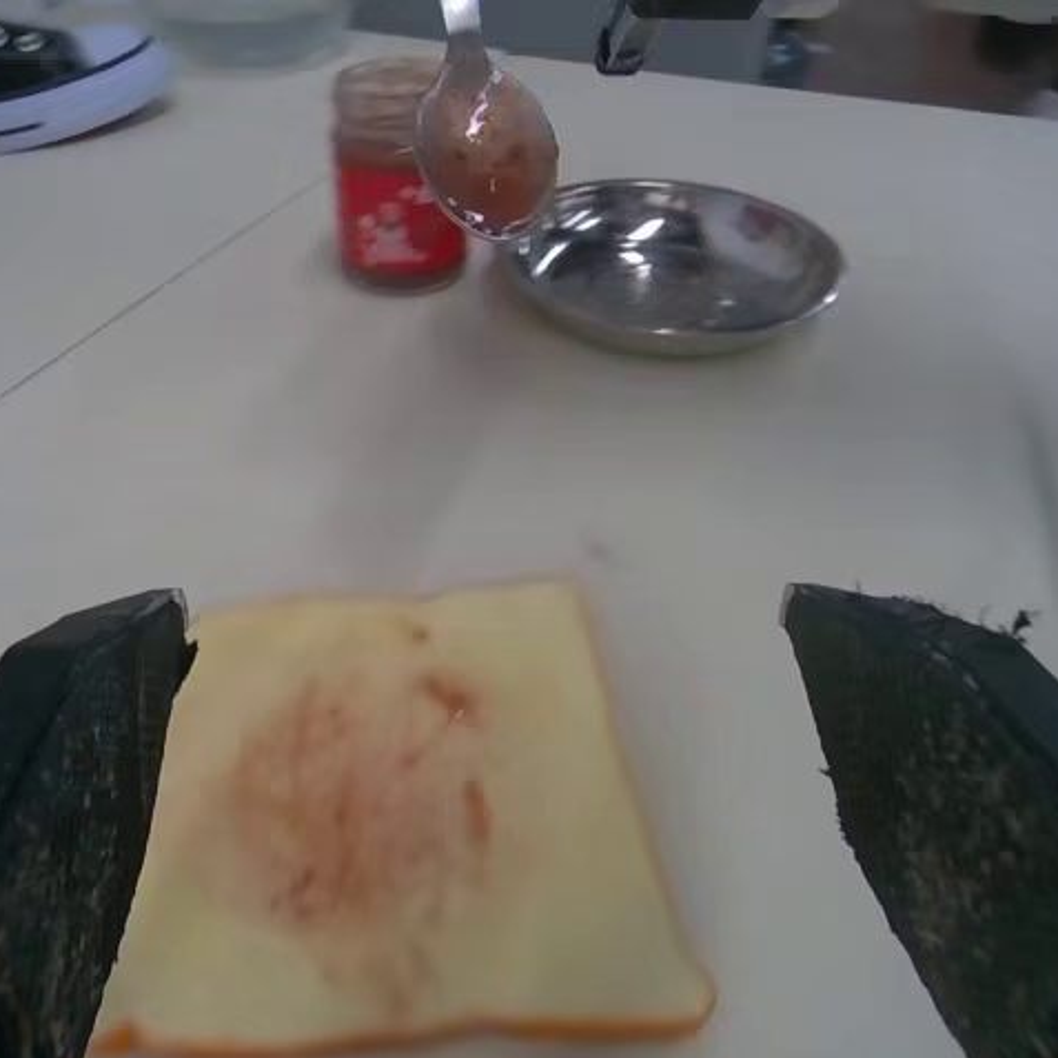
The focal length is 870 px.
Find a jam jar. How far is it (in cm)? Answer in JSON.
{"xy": [400, 245], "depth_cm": 35.4}
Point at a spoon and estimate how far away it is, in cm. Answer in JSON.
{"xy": [484, 145], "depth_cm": 25.5}
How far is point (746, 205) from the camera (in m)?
0.37
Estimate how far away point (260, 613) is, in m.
0.23
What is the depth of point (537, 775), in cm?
18.7
